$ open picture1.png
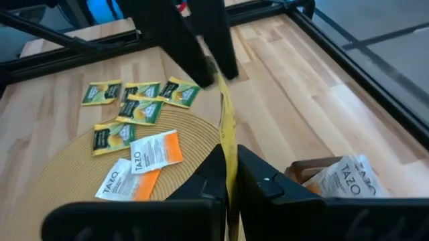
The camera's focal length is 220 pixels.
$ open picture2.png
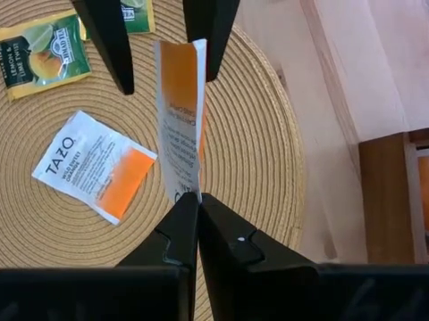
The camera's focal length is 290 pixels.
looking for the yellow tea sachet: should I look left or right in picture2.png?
Left
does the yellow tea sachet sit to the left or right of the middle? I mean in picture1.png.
Left
